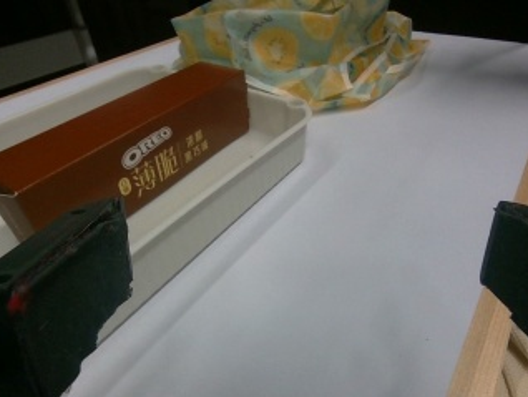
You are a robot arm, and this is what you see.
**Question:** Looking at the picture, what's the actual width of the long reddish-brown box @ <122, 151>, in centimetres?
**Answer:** 6.9

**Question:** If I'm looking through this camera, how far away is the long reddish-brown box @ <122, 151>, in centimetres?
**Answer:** 22.0

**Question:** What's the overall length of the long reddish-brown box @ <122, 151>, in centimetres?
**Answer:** 19.0

